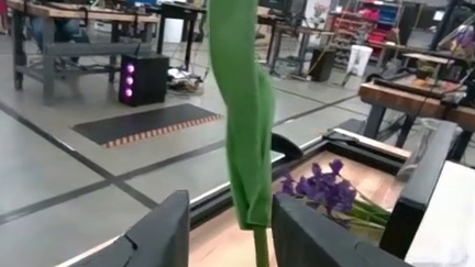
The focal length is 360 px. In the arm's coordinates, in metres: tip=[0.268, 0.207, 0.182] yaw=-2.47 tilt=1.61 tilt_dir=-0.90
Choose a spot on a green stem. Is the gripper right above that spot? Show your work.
Green stem: at (258, 232)
Where the gripper would land: (236, 211)
Gap right in the image ≈ 0.007 m
Gap up in the image ≈ -0.001 m
Image right, in the arm's axes = (cos(yaw), sin(yaw)) = (cos(-2.47), sin(-2.47)) = (-0.783, -0.622)
Image up, in the arm's axes = (-sin(yaw), cos(yaw)) = (0.622, -0.783)
Move = gap right · image right + gap up · image up = 0.007 · (-0.783, -0.622) + (-0.001) · (0.622, -0.783) = (-0.006, -0.004) m
Target = tip + move = (0.268, 0.207) + (-0.006, -0.004) = (0.262, 0.203) m
Distance to move = √((-0.006)² + (-0.004)²) = 0.007 m
Lined up (within 0.02 m)? 0.007 < 0.02, so yes
